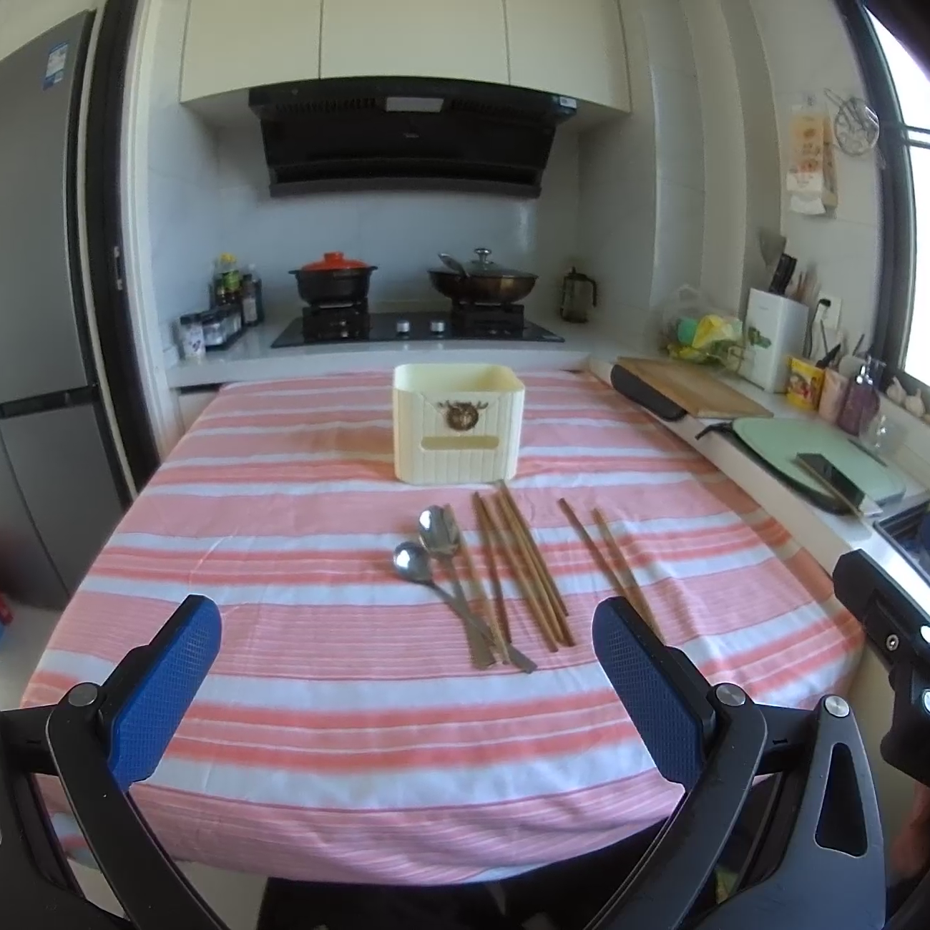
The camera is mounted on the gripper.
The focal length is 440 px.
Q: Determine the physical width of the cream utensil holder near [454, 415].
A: 15.7 centimeters
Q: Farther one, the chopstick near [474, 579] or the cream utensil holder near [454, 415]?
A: the cream utensil holder
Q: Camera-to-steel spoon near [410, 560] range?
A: 40.9 centimeters
